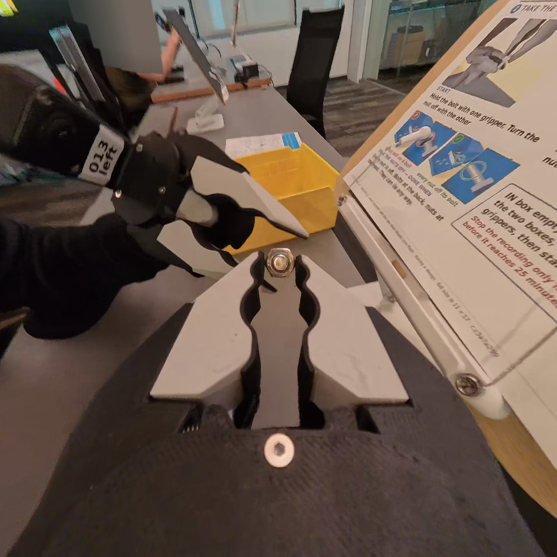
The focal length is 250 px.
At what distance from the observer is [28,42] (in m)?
2.508

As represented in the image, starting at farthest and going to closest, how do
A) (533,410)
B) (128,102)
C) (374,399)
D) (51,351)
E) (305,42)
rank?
1. (128,102)
2. (305,42)
3. (51,351)
4. (533,410)
5. (374,399)

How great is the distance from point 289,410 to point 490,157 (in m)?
0.300

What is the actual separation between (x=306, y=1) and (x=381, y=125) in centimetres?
529.2

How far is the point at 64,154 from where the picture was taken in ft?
0.492

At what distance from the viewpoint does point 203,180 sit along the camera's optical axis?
0.602 feet

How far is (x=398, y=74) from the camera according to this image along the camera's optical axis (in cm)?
408.4

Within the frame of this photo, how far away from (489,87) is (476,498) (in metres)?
0.272

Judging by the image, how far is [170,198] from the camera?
0.635ft

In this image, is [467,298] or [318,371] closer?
[318,371]

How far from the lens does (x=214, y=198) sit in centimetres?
18.5

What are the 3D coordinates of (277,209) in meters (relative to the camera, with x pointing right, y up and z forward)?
(-0.001, 0.048, 0.171)

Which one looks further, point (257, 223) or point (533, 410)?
point (257, 223)

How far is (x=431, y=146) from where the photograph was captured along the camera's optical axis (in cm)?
21.8

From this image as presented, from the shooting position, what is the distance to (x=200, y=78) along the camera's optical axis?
1.733 m

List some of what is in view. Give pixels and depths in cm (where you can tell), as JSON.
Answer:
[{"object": "instruction board", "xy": [461, 178], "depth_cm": 18.7}, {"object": "hex nut", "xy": [279, 263], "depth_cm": 14.4}, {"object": "paper sheet", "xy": [261, 142], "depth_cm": 92.9}, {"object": "black chair", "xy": [315, 61], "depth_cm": 132.2}, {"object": "yellow bin", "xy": [302, 184]}]

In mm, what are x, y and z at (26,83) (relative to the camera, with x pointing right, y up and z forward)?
(-121, 93, 119)

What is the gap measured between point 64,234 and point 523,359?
1.522 ft
